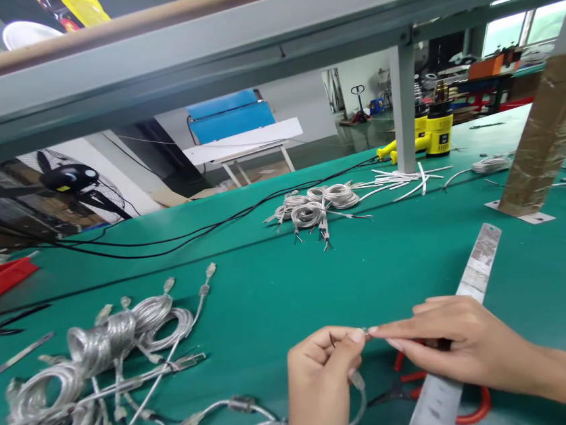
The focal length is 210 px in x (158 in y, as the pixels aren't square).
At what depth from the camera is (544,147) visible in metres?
0.269

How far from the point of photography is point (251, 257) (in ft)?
1.651

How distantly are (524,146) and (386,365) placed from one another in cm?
45.8

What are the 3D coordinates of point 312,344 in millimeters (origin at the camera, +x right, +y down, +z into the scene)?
(27, 158, 185)

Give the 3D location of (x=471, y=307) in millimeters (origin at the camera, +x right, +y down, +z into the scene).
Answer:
(153, 102, 151)

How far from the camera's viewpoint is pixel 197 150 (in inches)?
101.79

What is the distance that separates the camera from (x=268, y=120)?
7.700 ft

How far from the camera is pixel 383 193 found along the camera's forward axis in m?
0.584

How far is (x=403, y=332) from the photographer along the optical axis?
0.162 m

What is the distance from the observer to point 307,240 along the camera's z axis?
19.46 inches

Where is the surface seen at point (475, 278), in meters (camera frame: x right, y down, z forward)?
(0.221, 0.100, 0.215)

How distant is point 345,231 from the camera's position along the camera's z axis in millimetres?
472

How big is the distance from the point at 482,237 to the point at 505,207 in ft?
0.624

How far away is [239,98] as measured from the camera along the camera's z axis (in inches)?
85.95
